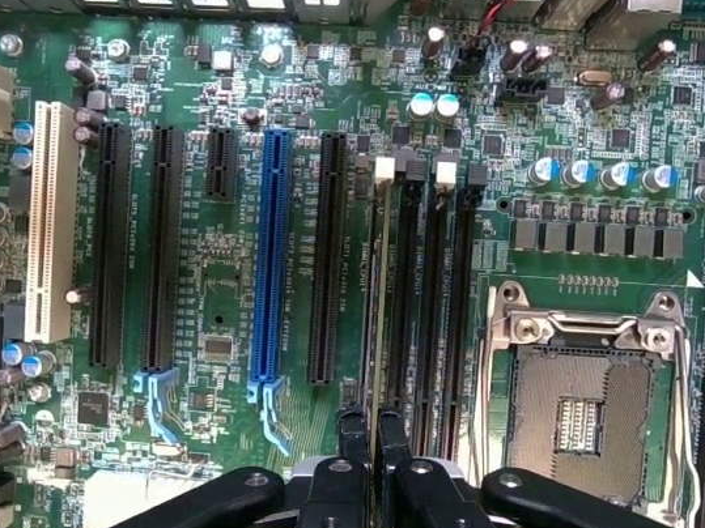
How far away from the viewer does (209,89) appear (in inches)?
7.55

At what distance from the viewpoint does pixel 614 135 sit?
0.629ft

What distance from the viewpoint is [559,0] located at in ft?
0.57

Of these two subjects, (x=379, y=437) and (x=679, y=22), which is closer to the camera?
(x=379, y=437)

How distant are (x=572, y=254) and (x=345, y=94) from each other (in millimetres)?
102

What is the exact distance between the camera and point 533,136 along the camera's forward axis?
7.57 inches

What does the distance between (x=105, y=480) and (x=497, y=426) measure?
0.481ft

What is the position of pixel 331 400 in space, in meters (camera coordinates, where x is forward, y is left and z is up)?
(0.191, 0.008, -0.051)

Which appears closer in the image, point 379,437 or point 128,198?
point 379,437

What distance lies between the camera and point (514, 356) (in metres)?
0.19

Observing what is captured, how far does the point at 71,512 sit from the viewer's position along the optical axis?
0.19m

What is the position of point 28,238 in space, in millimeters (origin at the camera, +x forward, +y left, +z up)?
(190, 124, 10)

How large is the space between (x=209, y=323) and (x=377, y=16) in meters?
0.13

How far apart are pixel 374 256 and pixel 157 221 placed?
7.9 centimetres

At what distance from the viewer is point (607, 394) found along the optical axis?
7.46 inches

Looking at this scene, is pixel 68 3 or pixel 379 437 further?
pixel 68 3

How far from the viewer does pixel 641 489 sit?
0.621 feet

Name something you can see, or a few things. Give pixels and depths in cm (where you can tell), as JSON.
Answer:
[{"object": "motherboard", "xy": [225, 395], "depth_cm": 19.1}, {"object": "open CPU socket", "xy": [577, 408], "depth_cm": 18.9}, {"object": "white latches", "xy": [445, 166], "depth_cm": 17.3}, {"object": "ram", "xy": [379, 307]}]
